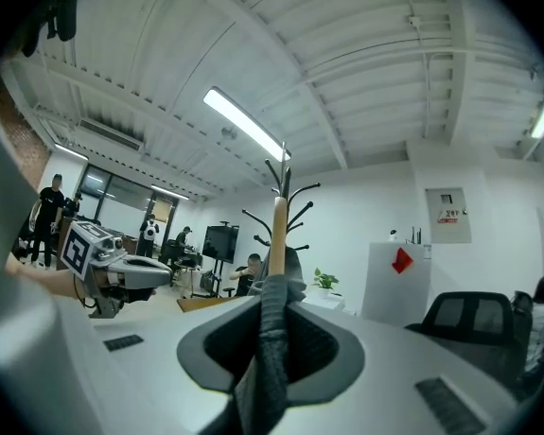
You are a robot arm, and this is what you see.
The spot at pixel column 258, row 175 sits 298 centimetres from the camera.
From where the picture was taken, the spot at pixel column 234, row 136 is about 153 centimetres away.
From the camera's viewpoint, the closer of the spot at pixel column 172, row 125 and the spot at pixel column 176, row 285 is the spot at pixel column 172, row 125.
The spot at pixel column 365, row 244 lies at roughly 152 centimetres from the camera.
A string stretched from the spot at pixel column 258, row 175 to the spot at pixel column 351, row 260 would measure 236 centimetres.
From where the picture was taken, the spot at pixel column 351, row 260 is about 157 centimetres away.
